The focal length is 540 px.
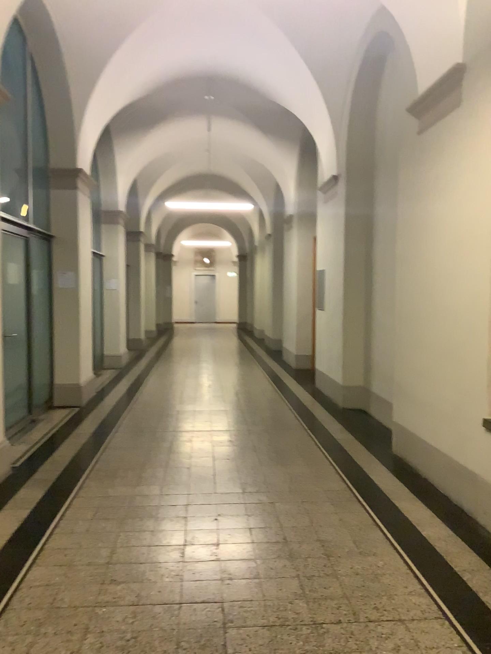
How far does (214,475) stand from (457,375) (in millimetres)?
2005

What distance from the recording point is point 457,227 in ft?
12.5

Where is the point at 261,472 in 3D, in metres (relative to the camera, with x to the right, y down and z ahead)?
(0.13, 1.24, 4.42)

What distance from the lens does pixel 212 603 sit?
2.57 metres

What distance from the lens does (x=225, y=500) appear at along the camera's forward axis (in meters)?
3.83

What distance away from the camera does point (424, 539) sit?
128 inches

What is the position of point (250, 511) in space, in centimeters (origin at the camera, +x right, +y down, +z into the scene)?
(4, 128, 365)

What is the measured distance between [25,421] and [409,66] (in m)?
4.63

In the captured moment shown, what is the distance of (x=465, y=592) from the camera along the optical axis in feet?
8.80

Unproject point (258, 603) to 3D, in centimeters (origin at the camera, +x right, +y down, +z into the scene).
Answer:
(7, 134, 258)

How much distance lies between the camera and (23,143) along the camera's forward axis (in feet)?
15.2

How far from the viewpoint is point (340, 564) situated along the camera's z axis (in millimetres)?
2939

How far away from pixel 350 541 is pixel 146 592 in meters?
1.24

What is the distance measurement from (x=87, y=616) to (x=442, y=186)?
3589 millimetres

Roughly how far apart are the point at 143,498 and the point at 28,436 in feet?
4.51

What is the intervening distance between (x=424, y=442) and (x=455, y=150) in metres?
2.28

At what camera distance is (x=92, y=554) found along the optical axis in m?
3.04

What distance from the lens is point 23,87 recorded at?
176 inches
